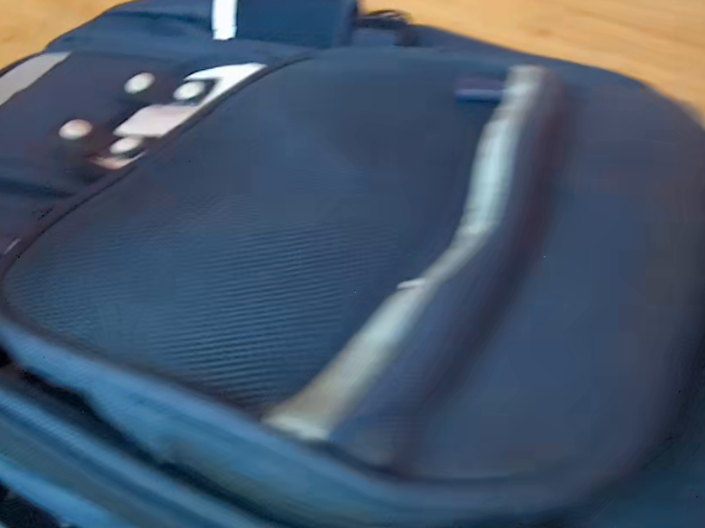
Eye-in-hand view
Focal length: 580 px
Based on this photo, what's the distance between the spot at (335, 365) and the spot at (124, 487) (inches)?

2.3 in

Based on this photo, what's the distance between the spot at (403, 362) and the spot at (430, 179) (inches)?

2.9 in

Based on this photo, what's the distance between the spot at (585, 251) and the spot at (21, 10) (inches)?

19.1 in

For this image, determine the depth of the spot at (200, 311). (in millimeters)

155 mm

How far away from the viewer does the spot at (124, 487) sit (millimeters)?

126 mm

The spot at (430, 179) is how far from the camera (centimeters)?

20.8 cm

